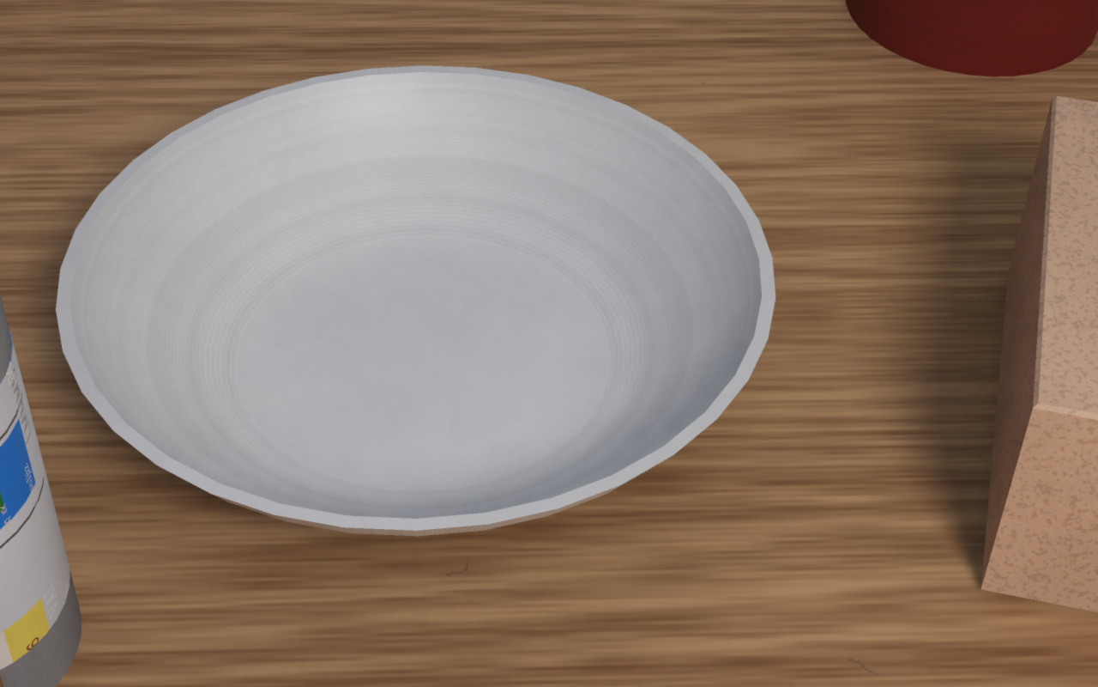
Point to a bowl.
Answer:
(415, 299)

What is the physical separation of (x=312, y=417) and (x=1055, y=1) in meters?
0.246

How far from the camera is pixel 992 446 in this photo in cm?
39.3

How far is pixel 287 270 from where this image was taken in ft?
1.400

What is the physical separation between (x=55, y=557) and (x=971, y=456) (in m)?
0.198

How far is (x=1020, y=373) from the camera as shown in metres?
0.361

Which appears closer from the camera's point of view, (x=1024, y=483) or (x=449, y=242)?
(x=1024, y=483)

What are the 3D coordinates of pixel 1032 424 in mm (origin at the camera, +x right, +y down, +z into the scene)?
(91, 15, 329)

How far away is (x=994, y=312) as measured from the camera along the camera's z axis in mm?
428

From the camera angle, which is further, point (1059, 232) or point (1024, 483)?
point (1059, 232)

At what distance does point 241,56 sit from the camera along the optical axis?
50.5 centimetres

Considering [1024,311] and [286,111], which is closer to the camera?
[1024,311]

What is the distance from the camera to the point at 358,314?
1.366 feet

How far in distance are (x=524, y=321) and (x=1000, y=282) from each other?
0.395ft

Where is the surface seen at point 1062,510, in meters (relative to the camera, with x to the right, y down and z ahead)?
(0.100, 0.033, 0.342)

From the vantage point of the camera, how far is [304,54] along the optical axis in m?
0.506

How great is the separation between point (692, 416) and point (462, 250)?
96mm

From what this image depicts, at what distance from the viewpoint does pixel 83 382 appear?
358mm
